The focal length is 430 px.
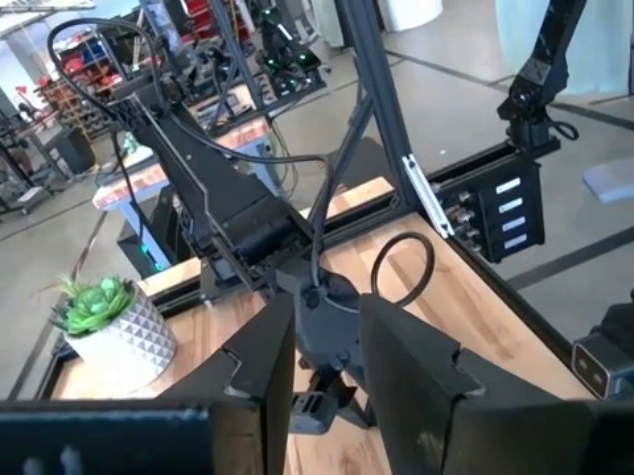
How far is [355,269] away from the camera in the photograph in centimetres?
72.3

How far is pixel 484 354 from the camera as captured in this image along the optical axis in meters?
0.51

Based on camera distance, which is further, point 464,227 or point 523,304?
point 464,227

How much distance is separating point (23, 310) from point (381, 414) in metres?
3.84

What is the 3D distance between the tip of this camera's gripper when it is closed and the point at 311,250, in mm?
277

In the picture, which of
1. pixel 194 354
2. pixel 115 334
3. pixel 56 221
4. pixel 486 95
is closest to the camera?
pixel 115 334

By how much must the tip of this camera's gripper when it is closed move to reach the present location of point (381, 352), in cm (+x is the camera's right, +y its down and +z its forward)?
(0.9, 0.4, -2.0)

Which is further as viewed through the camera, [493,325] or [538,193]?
[538,193]

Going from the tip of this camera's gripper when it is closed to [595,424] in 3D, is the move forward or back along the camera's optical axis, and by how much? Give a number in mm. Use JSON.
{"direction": "back", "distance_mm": 72}

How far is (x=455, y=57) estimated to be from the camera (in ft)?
14.17

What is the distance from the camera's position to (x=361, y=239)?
2.590 ft

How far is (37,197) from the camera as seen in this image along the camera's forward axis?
544.3 centimetres

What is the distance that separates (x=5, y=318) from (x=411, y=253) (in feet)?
11.61

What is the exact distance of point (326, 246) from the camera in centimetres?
79.6

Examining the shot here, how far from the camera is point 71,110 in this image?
5.33 meters

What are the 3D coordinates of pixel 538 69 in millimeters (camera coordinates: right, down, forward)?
(360, -274, 714)

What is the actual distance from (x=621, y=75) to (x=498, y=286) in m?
2.82

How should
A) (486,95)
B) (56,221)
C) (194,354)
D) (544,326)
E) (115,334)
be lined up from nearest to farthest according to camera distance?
(544,326)
(115,334)
(194,354)
(486,95)
(56,221)

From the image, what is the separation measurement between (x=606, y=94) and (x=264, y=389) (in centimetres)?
341.5

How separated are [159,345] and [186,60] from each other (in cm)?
226.2

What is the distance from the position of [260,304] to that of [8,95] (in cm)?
589.7

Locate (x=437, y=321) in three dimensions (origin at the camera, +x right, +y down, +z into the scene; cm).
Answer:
(15.8, 11.1, 57.1)

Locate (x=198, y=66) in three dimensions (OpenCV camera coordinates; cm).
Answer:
(-69.8, -100.7, 248.6)

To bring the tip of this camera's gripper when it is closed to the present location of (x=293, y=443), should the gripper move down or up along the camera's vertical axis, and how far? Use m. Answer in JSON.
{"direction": "down", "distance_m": 0.221}

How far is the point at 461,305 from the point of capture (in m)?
0.58

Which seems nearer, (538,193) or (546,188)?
(538,193)

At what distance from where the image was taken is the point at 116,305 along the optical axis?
612 mm
